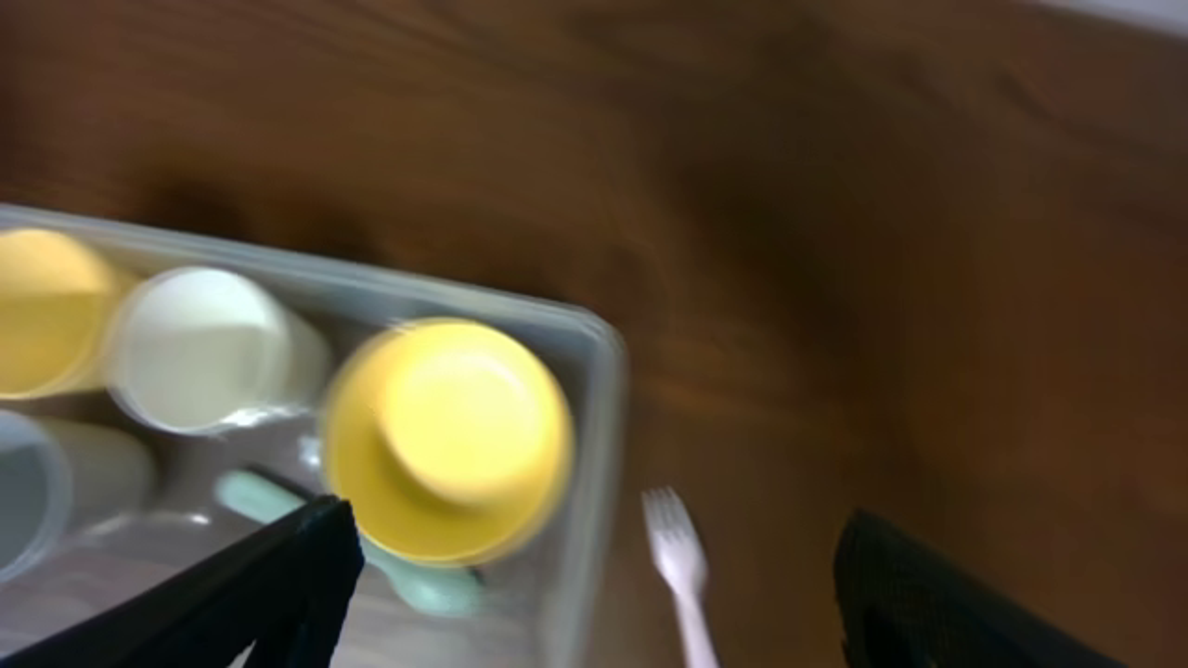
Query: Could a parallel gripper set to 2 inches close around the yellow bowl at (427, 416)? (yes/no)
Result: no
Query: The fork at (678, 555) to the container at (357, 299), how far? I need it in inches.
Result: 9.0 inches
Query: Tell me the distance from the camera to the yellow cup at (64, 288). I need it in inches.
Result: 11.1 inches
